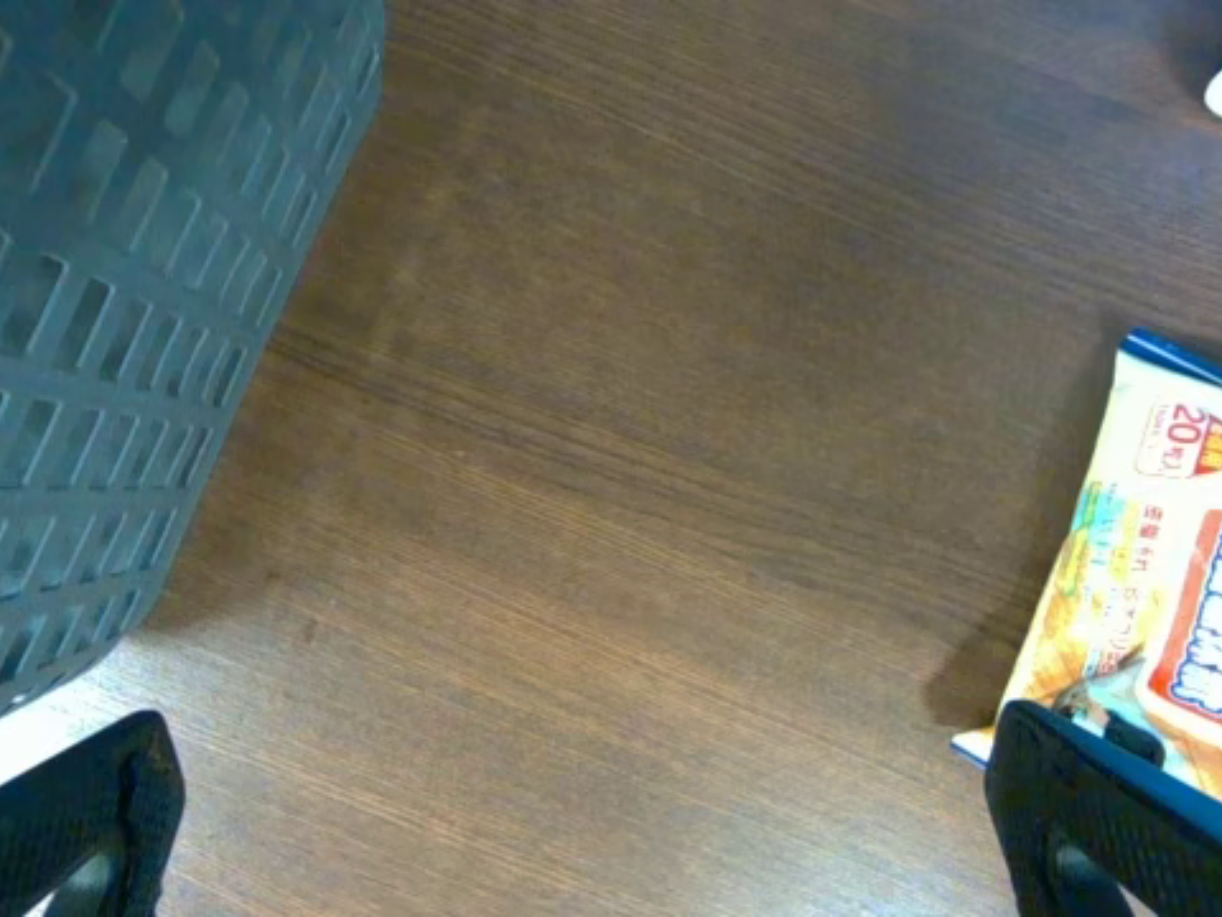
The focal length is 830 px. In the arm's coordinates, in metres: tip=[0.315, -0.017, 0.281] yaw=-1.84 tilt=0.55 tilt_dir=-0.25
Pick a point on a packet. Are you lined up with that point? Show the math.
Packet: at (1207, 640)
Going straight down, the gripper lands at: (592, 591)
Gap right in the image ≈ 0.269 m
Gap up in the image ≈ -0.017 m
Image right, in the arm's axes = (cos(yaw), sin(yaw)) = (cos(-1.84), sin(-1.84)) = (-0.266, -0.964)
Image up, in the arm's axes = (-sin(yaw), cos(yaw)) = (0.964, -0.266)
Move = gap right · image right + gap up · image up = 0.269 · (-0.266, -0.964) + (-0.017) · (0.964, -0.266) = (-0.088, -0.255) m
New position = tip + move = (0.315, -0.017) + (-0.088, -0.255) = (0.227, -0.272) m
Length of the move = √((-0.088)² + (-0.255)²) = 0.270 m
Lined up (within 0.02 m)? 0.270 ≥ 0.02, so no
